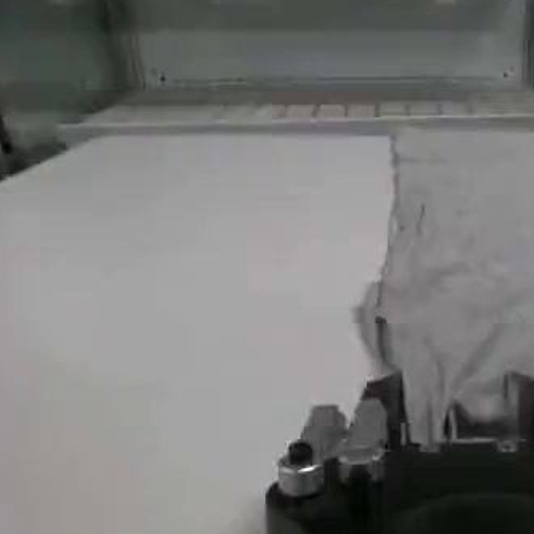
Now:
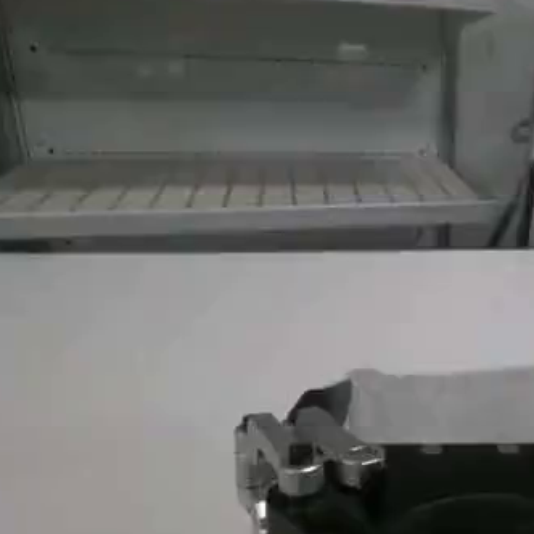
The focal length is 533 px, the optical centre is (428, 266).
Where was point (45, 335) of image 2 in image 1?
[163, 182]
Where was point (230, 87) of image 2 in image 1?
[320, 12]
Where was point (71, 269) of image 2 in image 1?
[182, 144]
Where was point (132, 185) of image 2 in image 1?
[233, 103]
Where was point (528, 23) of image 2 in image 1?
out of view
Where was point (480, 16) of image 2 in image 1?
out of view
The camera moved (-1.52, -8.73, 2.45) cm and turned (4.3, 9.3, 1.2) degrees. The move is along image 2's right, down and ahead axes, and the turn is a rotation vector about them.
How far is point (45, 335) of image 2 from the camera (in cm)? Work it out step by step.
Same point in image 1: (163, 182)
Lens distortion: small
Without the rotation = (163, 182) rotated by (-4.3, -9.3, -1.2) degrees = (46, 223)
Disparity in y = 223 − 335 = -112 px
Pixels from centre = 223 − 266 = -43 px
Depth = (focal length × move down − pixels from centre × move ahead) ÷ disparity = (533 × (-8.73) − (-43) × 2.45) ÷ (-112) = (-4653.09 − (-105.35)) ÷ (-112) = -4547.74 ÷ (-112) = 40.6 cm
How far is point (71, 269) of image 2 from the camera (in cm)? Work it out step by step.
Same point in image 1: (182, 144)
Lens distortion: small
Without the rotation = (182, 144) rotated by (-4.3, -9.3, -1.2) degrees = (70, 182)
Disparity in y = 182 − 269 = -87 px
Pixels from centre = 182 − 266 = -84 px
Depth = (focal length × move down − pixels from centre × move ahead) ÷ disparity = (533 × (-8.73) − (-84) × 2.45) ÷ (-87) = (-4653.09 − (-205.8)) ÷ (-87) = -4447.29 ÷ (-87) = 51.1 cm
